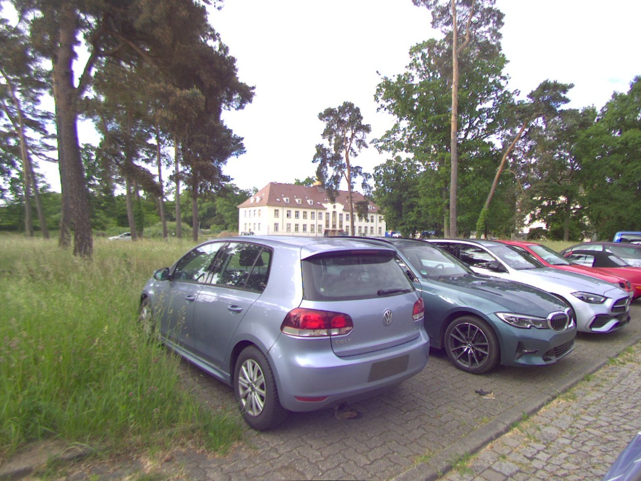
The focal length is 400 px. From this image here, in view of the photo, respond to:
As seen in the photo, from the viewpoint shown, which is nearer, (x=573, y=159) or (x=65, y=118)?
(x=65, y=118)

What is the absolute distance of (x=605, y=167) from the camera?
51744mm

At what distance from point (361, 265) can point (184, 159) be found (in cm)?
575

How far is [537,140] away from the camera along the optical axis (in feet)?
148

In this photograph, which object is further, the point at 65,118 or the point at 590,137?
the point at 590,137

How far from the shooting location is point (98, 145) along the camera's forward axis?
1056 centimetres

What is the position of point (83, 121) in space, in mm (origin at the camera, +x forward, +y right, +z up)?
(6098, -3588, 1736)

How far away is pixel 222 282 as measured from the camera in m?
3.74

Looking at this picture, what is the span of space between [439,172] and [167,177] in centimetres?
5039

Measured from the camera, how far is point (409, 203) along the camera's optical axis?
7864 centimetres

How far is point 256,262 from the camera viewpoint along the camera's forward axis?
3512mm

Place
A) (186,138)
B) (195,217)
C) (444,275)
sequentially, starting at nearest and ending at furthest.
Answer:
(444,275), (186,138), (195,217)

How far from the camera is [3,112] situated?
6.56 meters

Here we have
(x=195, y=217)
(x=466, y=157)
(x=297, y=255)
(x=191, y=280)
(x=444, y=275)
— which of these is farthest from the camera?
(x=466, y=157)

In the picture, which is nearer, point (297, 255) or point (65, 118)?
point (297, 255)

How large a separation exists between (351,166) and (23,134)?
41.4m

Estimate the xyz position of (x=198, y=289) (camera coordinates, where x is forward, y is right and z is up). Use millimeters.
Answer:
(4006, -1211, -466)

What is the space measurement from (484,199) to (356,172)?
20510mm

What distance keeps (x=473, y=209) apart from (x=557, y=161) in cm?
1544

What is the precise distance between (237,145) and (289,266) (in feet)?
21.2

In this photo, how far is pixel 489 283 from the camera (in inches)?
192

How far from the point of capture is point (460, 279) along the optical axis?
503 centimetres

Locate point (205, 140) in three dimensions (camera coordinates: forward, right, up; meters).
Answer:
(8.50, -2.44, 2.03)
